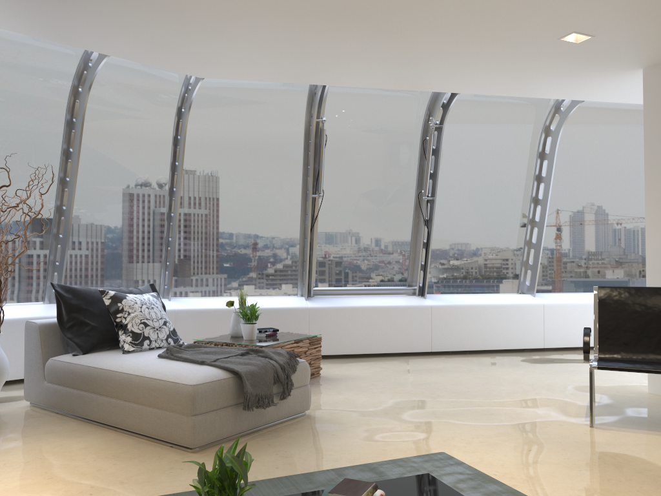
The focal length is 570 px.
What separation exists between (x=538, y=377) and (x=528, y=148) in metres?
3.10

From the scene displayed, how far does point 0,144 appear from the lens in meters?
5.41

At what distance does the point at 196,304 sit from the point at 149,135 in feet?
6.51

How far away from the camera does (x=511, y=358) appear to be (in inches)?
272

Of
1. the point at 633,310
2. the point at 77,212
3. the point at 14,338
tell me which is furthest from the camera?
the point at 77,212

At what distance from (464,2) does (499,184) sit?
3.91 m

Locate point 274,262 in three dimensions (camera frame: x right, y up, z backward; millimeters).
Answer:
(-699, -182, -7167)

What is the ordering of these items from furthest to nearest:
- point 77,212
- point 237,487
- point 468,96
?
point 468,96, point 77,212, point 237,487

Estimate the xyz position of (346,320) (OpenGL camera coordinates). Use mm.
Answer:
(191, -877, -6915)

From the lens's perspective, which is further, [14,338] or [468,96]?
[468,96]

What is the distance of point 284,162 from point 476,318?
3.09 metres

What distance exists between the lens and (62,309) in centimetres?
457

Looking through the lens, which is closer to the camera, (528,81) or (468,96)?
(528,81)

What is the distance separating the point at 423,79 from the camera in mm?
5466

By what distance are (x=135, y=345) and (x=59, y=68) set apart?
9.40 feet

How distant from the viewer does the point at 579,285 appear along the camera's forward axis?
26.5 ft

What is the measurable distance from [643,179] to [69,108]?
722cm

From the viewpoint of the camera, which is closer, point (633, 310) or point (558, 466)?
point (558, 466)

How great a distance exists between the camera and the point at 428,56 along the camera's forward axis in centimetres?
485

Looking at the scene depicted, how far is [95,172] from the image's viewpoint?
6.06m

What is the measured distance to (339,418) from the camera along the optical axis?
4250mm

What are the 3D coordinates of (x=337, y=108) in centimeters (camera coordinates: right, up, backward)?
(8, 164, -673)

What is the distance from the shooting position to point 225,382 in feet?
12.0
